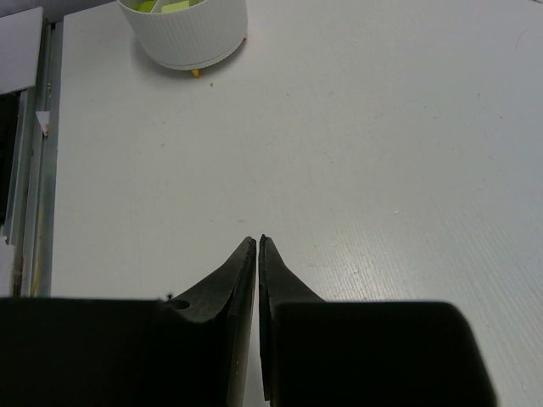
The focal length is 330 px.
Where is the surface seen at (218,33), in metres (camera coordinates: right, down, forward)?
(-0.063, -0.207, 0.390)

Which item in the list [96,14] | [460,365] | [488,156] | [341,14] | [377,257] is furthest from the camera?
[96,14]

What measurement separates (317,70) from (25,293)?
414 mm

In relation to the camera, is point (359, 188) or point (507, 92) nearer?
point (359, 188)

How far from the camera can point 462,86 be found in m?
0.377

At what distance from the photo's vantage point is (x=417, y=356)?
3.0 centimetres

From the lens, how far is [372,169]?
1.134 ft

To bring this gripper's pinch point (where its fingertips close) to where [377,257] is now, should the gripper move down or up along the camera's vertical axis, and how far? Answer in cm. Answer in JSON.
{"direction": "down", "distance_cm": 2.8}

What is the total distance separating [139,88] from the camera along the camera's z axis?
17.38 inches

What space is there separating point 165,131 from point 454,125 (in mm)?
330

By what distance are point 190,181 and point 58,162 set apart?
17.7 cm

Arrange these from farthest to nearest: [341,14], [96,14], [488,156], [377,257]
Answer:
[96,14], [341,14], [488,156], [377,257]

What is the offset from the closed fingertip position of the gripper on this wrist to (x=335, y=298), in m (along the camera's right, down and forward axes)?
(0.063, 0.063, 0.144)

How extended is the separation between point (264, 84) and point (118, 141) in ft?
0.635

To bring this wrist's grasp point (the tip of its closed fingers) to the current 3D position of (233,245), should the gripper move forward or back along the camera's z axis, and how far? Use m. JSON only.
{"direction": "forward", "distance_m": 0.178}

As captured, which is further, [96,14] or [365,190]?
[96,14]

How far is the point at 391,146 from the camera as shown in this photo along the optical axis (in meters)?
0.354

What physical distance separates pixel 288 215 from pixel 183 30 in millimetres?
241

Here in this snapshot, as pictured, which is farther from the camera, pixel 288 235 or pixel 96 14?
pixel 96 14

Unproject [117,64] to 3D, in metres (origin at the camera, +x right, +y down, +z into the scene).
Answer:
(-0.219, -0.204, 0.468)

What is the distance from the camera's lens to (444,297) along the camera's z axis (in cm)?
28.2

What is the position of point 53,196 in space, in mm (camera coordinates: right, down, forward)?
(-257, -14, 386)

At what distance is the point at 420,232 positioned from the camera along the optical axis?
310mm

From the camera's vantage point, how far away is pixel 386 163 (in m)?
0.346

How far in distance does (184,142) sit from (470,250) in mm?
319

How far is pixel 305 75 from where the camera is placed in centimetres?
41.4

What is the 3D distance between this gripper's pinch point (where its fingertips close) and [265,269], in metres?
0.046
